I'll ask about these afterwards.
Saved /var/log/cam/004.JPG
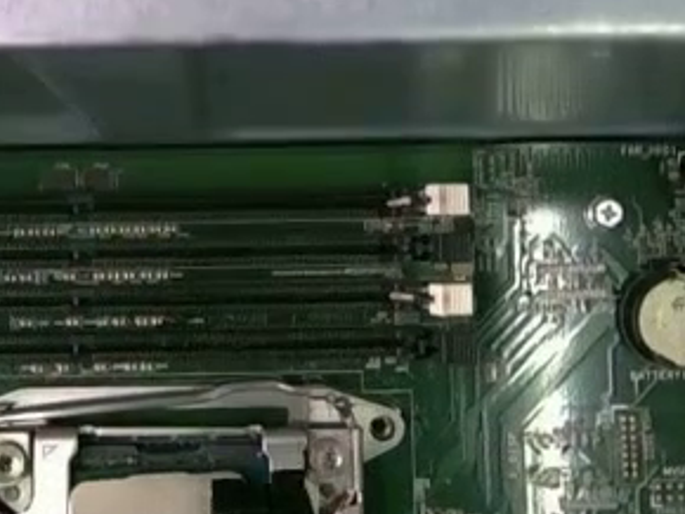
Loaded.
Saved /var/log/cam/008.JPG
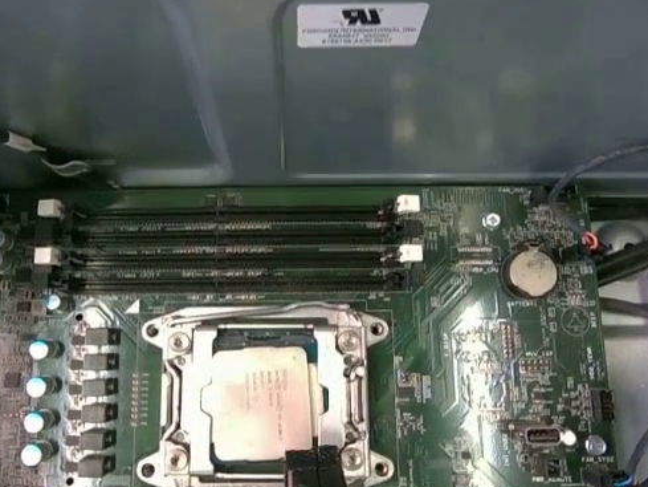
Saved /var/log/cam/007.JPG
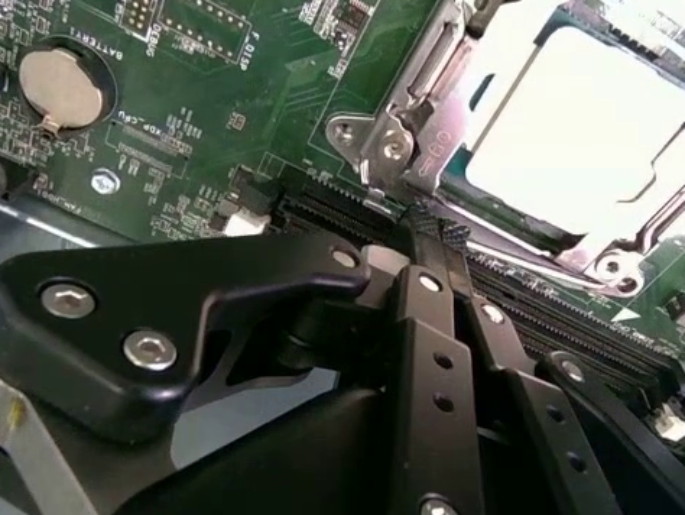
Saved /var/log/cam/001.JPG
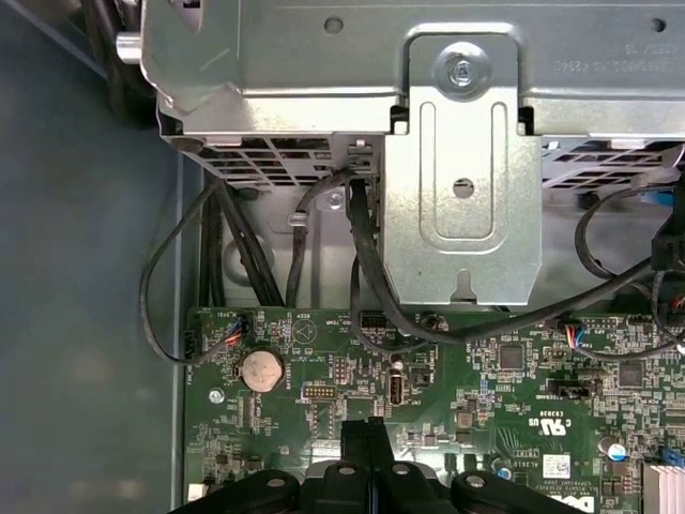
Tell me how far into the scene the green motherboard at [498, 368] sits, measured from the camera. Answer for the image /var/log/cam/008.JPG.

0.222 m

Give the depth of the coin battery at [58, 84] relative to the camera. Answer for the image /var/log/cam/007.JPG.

0.145 m

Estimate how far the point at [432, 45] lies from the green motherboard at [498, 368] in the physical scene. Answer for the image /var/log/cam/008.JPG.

0.140 m

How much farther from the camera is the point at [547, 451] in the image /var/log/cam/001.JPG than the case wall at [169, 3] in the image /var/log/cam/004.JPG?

0.145 m

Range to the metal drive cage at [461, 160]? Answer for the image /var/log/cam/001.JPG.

0.130 m

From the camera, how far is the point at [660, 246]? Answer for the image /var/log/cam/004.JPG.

0.224 m

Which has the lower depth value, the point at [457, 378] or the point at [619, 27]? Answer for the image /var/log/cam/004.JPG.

the point at [619, 27]

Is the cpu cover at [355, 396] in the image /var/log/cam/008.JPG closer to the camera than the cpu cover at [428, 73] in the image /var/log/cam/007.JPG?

nope

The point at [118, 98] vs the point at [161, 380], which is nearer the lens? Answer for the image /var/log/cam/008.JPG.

the point at [118, 98]

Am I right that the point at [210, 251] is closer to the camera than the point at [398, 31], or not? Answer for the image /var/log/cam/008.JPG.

nope

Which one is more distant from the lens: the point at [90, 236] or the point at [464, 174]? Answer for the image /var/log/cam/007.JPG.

the point at [90, 236]

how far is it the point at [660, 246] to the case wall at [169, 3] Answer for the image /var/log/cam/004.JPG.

0.183 m

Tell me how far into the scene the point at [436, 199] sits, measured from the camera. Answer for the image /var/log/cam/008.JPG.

0.237 m

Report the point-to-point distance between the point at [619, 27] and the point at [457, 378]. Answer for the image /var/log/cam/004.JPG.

0.158 m

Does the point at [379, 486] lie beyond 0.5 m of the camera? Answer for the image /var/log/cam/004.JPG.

nope

